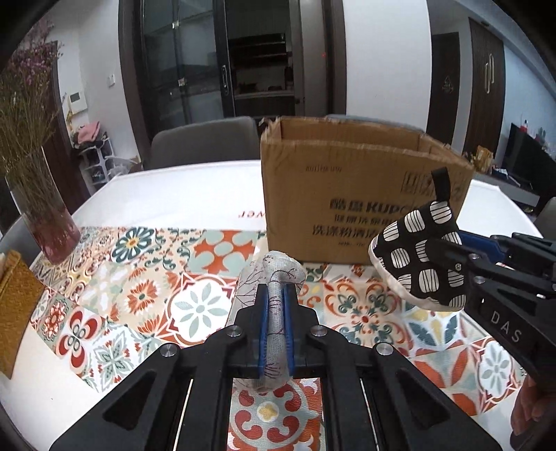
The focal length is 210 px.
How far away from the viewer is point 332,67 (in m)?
0.950

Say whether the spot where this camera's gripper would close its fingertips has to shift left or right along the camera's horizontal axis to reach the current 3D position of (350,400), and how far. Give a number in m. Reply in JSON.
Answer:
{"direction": "right", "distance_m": 0.020}

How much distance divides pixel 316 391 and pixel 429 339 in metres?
0.134

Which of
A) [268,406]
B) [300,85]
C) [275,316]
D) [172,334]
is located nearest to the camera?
[275,316]

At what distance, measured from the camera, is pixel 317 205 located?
0.206 meters

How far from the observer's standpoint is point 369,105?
3.390 feet

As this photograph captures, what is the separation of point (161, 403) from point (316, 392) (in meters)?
0.157

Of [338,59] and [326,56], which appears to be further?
[326,56]

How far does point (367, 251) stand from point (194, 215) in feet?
0.966

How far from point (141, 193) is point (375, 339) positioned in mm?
574

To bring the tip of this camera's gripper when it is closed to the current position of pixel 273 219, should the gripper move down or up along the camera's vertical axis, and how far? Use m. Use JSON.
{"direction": "up", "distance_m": 0.052}

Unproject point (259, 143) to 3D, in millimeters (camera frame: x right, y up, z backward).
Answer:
(-47, 265, -567)

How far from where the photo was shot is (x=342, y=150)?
0.542 ft

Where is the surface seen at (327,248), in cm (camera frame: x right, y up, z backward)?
(6.0, -1.4, -24.1)

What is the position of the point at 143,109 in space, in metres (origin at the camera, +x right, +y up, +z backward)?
(-1.043, 1.000, -1.232)

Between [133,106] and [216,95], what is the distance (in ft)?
2.257

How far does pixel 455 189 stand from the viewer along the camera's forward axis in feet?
0.524

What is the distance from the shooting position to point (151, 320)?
0.681 feet

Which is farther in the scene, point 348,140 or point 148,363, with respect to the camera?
point 348,140

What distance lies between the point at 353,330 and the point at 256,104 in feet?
10.833

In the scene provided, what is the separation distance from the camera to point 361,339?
0.604 feet

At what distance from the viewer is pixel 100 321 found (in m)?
0.199

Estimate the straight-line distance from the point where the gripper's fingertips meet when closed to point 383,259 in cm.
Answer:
10.4

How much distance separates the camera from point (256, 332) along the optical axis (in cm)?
7.7

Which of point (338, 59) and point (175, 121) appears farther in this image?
point (175, 121)

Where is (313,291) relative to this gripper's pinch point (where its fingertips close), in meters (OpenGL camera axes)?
(0.043, -0.028, -0.104)

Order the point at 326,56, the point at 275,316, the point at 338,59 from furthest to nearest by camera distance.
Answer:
the point at 326,56 > the point at 338,59 > the point at 275,316
